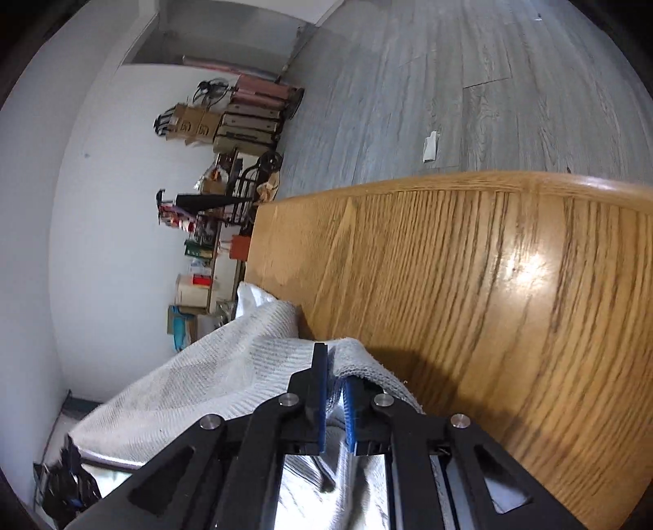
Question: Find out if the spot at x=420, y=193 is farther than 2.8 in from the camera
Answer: yes

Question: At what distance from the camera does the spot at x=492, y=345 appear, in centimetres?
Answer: 8.8

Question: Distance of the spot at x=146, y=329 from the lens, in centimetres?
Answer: 243.7

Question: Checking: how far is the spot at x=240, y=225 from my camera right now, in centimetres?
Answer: 213.2

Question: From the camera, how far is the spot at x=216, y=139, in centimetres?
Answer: 205.8

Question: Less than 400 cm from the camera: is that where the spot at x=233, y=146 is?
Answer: yes

